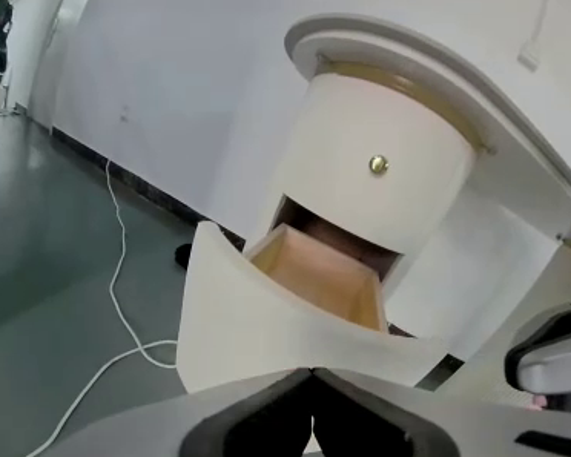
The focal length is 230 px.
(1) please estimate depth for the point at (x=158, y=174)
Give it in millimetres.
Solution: Roughly 1215mm from the viewpoint.
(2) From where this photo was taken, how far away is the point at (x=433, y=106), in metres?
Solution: It's 0.291m away.
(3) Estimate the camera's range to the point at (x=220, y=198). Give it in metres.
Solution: Approximately 1.096m.
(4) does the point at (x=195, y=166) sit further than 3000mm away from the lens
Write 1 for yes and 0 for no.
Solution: 0
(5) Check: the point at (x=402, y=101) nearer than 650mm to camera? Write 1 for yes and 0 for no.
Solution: 1
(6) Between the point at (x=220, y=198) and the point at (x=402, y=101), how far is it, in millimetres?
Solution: It's about 929mm.
